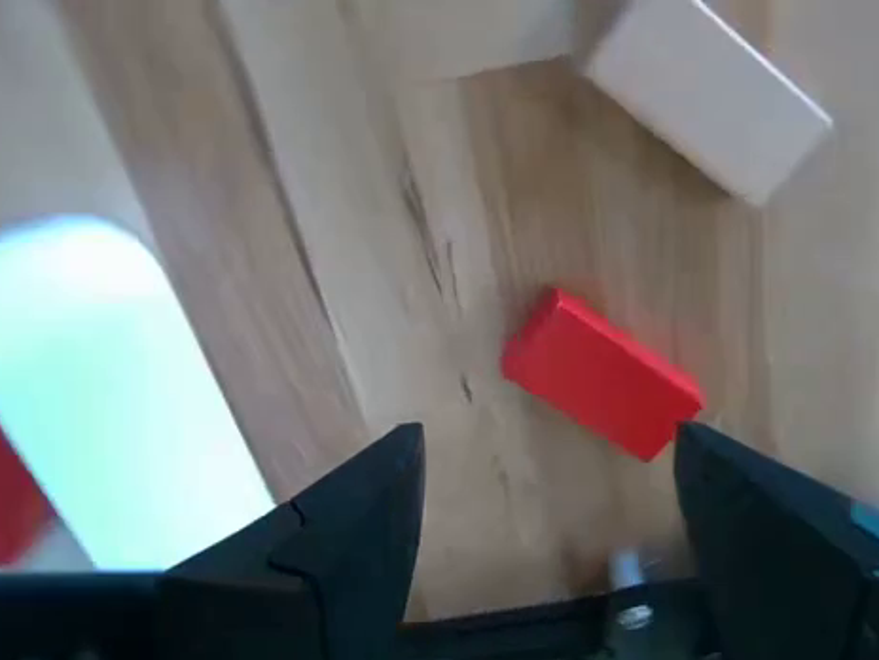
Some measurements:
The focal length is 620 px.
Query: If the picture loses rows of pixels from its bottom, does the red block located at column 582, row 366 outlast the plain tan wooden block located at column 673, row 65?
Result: no
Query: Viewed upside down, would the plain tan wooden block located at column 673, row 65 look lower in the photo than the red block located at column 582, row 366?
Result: yes
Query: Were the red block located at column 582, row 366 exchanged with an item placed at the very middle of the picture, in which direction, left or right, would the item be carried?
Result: right
